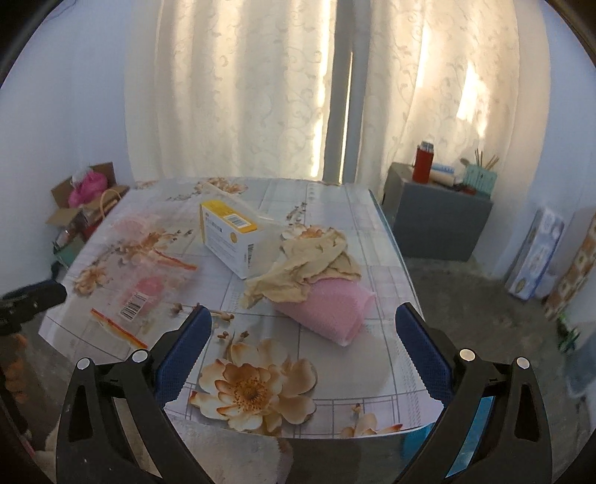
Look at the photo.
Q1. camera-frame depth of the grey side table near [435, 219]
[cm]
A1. approx. 96.4 cm

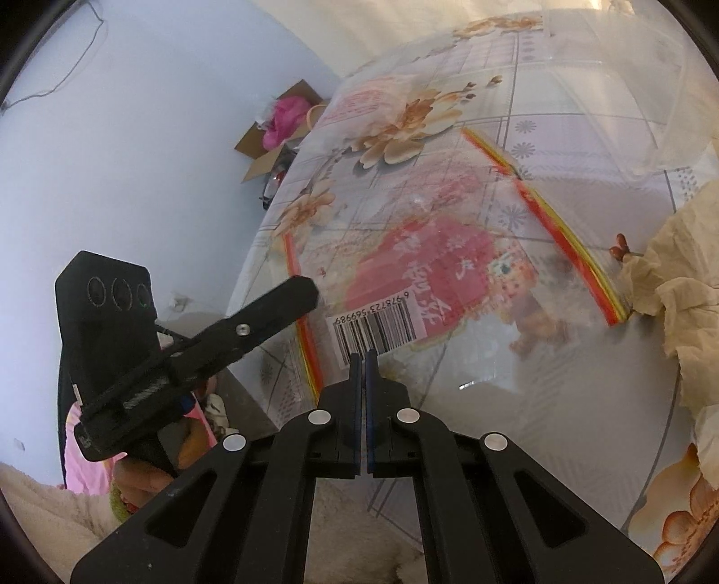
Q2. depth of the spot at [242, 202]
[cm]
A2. approx. 131.5 cm

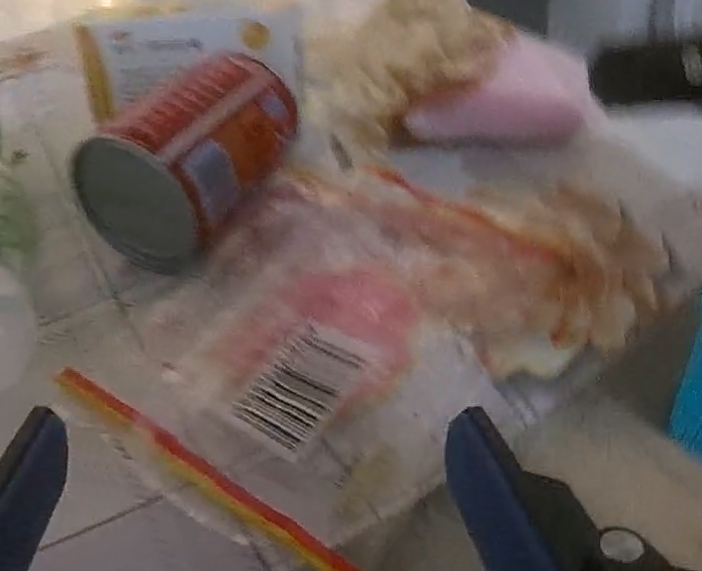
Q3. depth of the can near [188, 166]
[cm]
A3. approx. 21.5 cm

